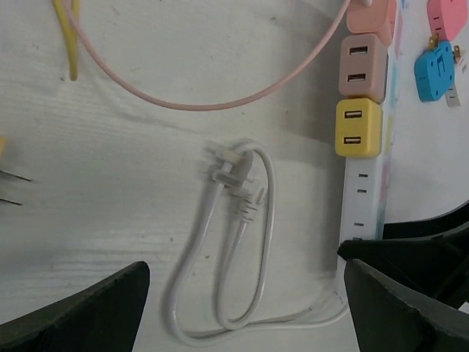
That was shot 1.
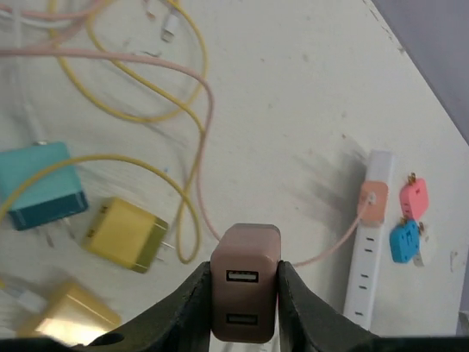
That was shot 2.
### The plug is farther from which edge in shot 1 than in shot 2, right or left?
left

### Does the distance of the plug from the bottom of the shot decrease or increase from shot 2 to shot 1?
increase

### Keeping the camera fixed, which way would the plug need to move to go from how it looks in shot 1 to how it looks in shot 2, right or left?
left

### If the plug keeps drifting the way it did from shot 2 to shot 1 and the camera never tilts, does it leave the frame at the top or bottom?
top

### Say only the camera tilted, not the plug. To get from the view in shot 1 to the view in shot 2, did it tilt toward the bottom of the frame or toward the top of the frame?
toward the top of the frame

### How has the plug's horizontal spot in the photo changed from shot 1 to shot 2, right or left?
left

